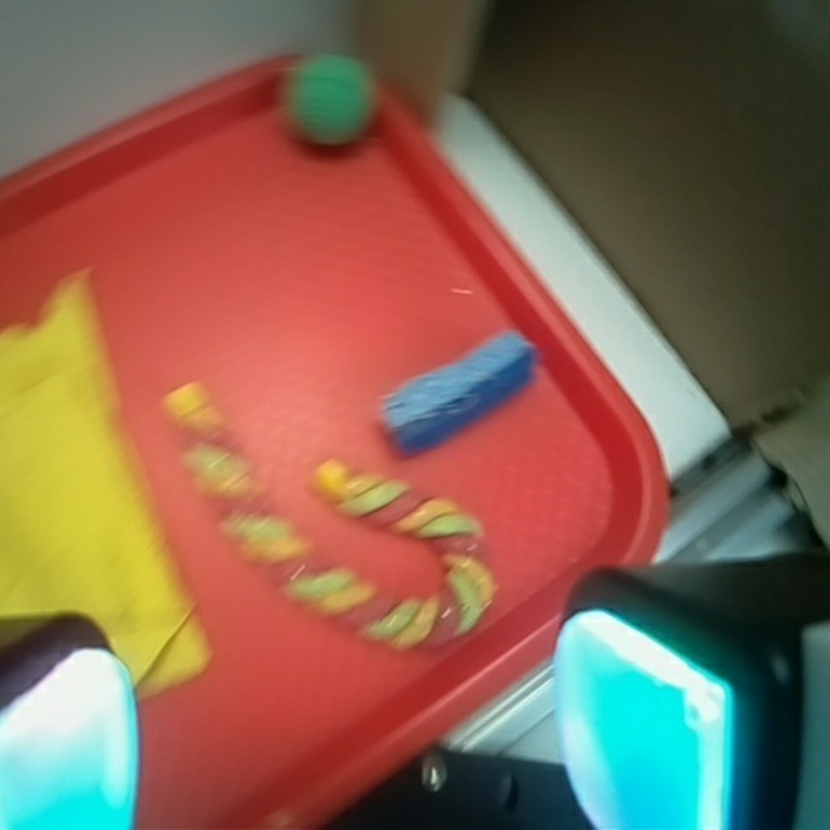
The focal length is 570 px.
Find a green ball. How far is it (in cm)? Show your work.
Location: (332, 97)
Edge pixels: (284, 101), (374, 101)
Apparent size = 374 - 284 = 90 px
Real size ≈ 4.6 cm
Distance from the camera = focal length · real size / apparent size = 570 · 4.6 / 90 = 29.1 cm
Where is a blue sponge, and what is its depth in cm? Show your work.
Location: (457, 391)
Edge pixels: (388, 431), (537, 355)
Apparent size = √((537 - 388)² + (431 - 355)²) = 167 px
Real size ≈ 7.5 cm
Distance from the camera = focal length · real size / apparent size = 570 · 7.5 / 167 = 25.6 cm
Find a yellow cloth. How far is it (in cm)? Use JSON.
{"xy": [42, 485], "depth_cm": 23.5}
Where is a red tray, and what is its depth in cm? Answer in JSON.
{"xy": [346, 227], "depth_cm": 28.6}
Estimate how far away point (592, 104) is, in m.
0.257
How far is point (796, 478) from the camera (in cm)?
24.5
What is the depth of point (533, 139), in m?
0.298
